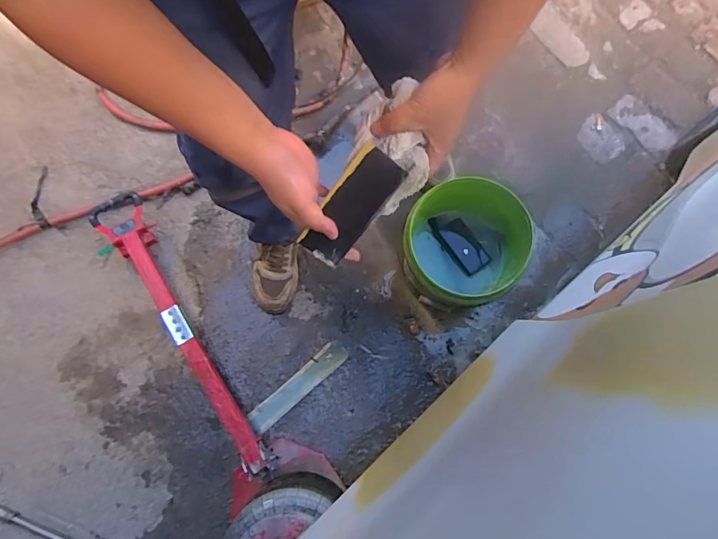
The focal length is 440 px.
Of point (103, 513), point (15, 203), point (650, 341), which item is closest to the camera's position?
point (650, 341)

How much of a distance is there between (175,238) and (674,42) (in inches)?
59.17

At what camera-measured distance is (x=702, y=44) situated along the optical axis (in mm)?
1286

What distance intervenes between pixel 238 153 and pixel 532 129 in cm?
103.2

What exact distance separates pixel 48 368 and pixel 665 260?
1.182 meters

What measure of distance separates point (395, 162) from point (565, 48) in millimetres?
1142

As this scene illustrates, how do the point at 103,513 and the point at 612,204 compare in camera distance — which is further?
the point at 612,204

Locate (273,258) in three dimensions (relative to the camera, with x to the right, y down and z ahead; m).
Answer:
(-0.201, -0.024, 1.033)

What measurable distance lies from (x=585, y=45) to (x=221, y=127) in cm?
129.9

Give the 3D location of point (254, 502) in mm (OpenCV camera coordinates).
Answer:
(-170, 381, 708)

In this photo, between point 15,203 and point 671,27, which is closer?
point 15,203

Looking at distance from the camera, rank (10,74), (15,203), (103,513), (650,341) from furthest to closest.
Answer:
(10,74), (15,203), (103,513), (650,341)

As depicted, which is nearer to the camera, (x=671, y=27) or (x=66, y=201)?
(x=66, y=201)

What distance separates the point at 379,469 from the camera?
0.564m

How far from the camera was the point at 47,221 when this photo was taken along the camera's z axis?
111.8cm

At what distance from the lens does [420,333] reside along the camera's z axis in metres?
1.080

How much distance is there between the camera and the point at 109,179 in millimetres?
1177

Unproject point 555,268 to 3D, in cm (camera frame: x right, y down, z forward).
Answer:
(50.6, -0.2, 113.6)

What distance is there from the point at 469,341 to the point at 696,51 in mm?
1076

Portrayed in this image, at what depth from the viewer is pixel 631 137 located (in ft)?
4.048

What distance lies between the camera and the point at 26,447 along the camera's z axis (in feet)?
3.027

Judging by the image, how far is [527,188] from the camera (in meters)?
1.194

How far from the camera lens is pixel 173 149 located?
1214 millimetres
